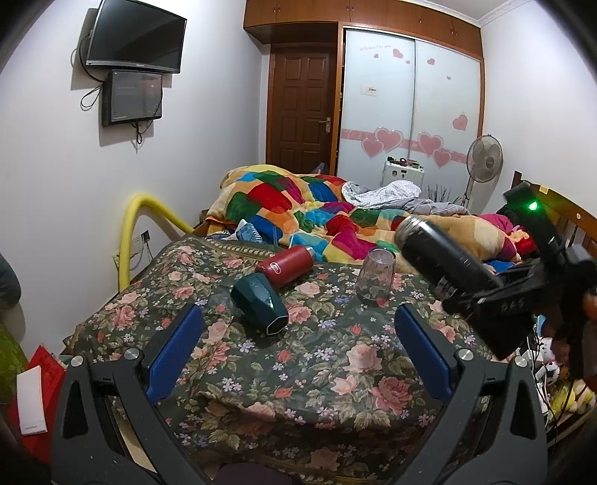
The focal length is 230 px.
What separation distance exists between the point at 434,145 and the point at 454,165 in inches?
12.06

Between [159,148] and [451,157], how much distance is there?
2.545 meters

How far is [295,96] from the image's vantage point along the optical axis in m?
2.477

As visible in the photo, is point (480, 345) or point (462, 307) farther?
point (480, 345)

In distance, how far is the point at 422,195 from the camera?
209.1cm

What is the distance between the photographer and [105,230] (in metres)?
0.881

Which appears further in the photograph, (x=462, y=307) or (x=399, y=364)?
(x=399, y=364)

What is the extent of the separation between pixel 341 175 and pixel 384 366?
2.157 m

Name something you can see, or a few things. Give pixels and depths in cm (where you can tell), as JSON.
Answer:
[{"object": "table", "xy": [298, 373], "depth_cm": 28.7}, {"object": "clear glass", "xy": [375, 276]}, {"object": "patchwork quilt", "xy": [298, 208], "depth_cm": 94.3}, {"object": "red flask", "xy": [285, 265], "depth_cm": 42.9}, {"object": "teal faceted cup", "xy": [261, 304], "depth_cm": 33.2}]

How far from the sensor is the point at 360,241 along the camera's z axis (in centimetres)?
77.7

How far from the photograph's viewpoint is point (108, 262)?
0.913 meters

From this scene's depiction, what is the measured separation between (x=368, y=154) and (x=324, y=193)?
4.163 feet

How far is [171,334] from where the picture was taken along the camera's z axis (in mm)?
81

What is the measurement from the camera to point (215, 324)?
376 millimetres

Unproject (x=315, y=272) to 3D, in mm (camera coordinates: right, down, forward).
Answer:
(34, 69, 490)

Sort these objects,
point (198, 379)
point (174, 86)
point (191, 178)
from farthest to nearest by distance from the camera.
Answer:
point (191, 178)
point (174, 86)
point (198, 379)

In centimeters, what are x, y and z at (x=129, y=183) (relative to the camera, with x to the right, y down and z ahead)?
(-95.5, -32.1, 100.2)

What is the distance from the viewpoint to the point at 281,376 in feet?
0.927
